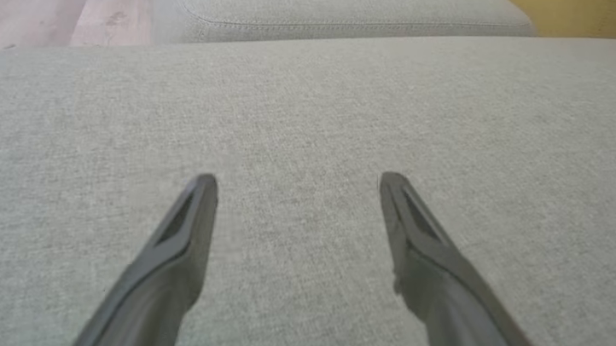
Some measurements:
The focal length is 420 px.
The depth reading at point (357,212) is sixteen centimetres.
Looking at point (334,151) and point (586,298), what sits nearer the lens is point (586,298).
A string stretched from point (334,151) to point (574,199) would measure eleven centimetres.
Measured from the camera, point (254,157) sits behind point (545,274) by three centimetres.
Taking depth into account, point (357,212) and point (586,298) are eight centimetres apart.
